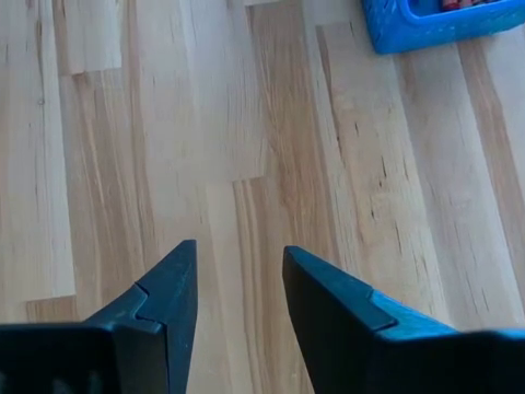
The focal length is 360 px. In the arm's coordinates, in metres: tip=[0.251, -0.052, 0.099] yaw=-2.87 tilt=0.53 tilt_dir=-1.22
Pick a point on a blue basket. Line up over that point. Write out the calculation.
Blue basket: pixel (409, 25)
Going straight down, the gripper lands at: (241, 258)
Offset right in the image ≈ 0.086 m
Offset up in the image ≈ 0.117 m
Image right, in the arm's axes = (cos(yaw), sin(yaw)) = (cos(-2.87), sin(-2.87)) = (-0.963, -0.268)
Image up, in the arm's axes = (-sin(yaw), cos(yaw)) = (0.268, -0.963)
Move = offset right * image right + offset up * image up = 0.086 * (-0.963, -0.268) + 0.117 * (0.268, -0.963) = (-0.051, -0.136) m
New position = tip + move = (0.251, -0.052) + (-0.051, -0.136) = (0.200, -0.188) m
Distance to move = sqrt((-0.051)^2 + (-0.136)^2) = 0.145 m
Lined up before moving (within 0.02 m)? 0.145 >= 0.02, so no
